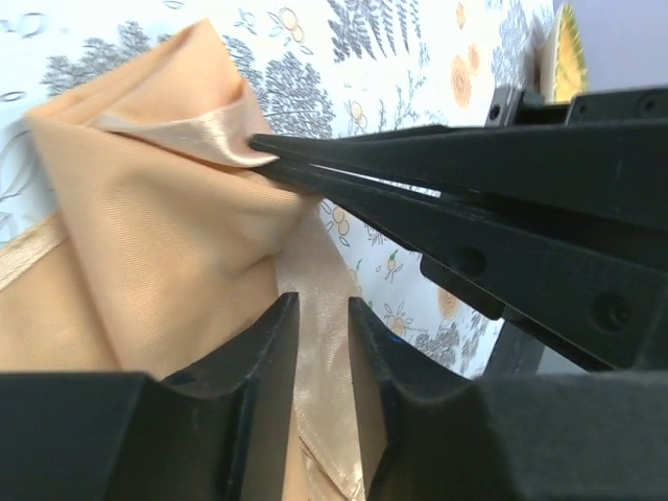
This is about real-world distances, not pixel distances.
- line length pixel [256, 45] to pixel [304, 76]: 3.0 cm.
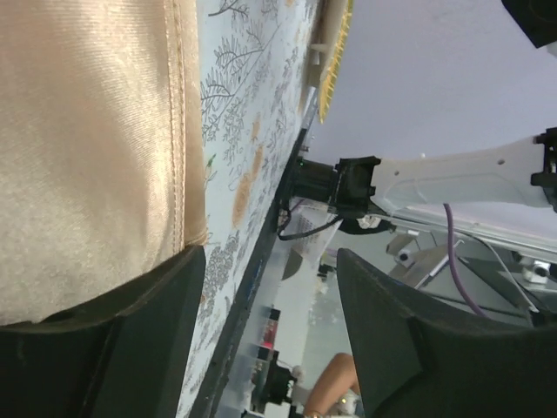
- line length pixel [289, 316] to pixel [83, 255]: 265.5 cm.
